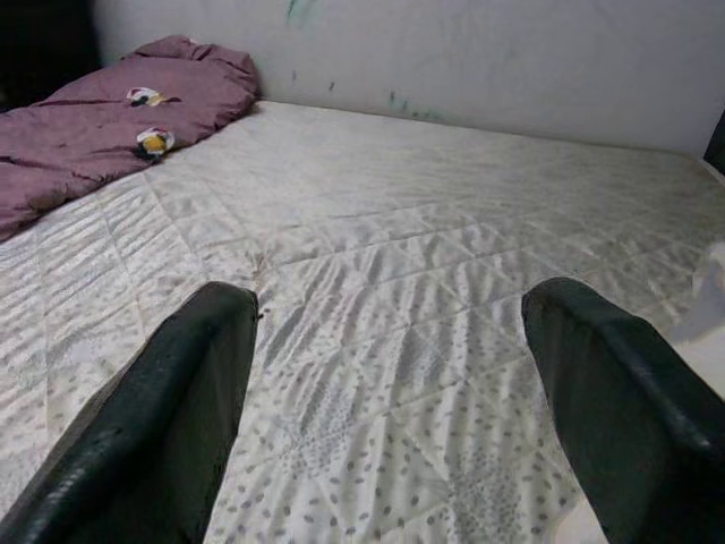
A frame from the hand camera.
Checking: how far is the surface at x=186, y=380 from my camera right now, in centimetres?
6.4
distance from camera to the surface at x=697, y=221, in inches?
33.9
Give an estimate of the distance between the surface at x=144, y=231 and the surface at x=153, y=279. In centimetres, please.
14.0
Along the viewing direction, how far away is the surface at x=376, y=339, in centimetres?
53.4
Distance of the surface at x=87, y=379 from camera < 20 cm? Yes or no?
No
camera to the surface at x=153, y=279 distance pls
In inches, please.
24.1
